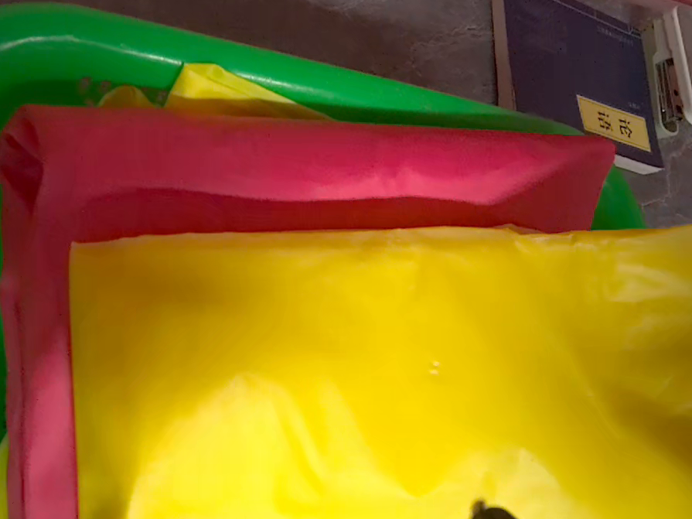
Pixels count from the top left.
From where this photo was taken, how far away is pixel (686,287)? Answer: 233 mm.
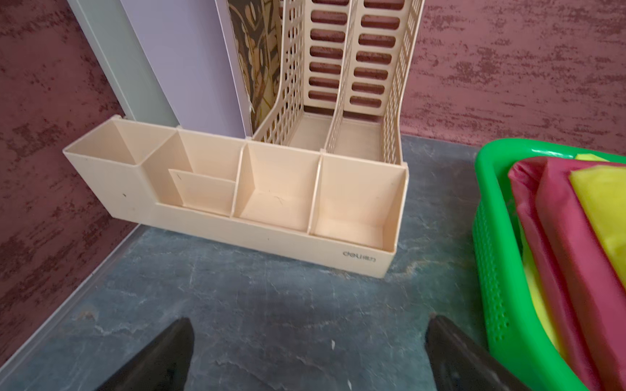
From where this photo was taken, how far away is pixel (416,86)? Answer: 442 mm.
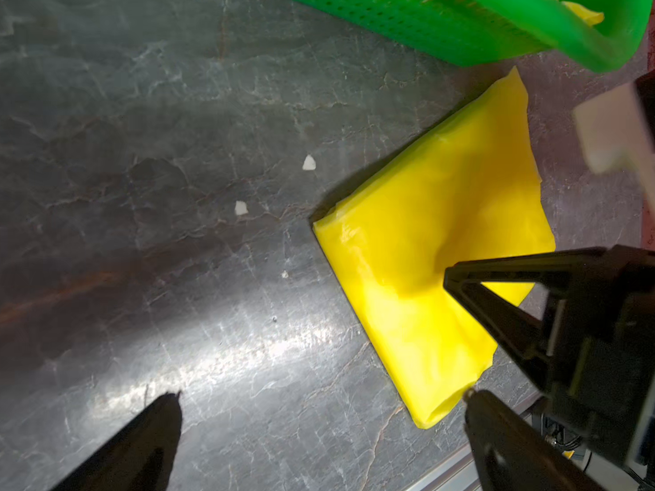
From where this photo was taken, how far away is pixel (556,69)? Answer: 319 mm.
